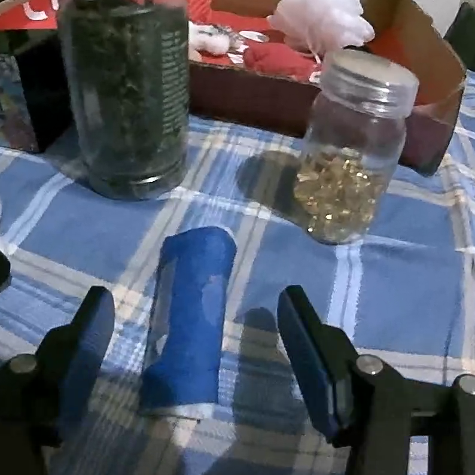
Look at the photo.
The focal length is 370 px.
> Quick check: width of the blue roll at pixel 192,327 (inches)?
1.0 inches.
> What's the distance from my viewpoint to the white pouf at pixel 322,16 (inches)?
11.0 inches.
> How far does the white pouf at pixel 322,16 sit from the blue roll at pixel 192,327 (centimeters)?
28.5 centimeters.
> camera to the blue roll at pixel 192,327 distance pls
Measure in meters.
0.114 meters.
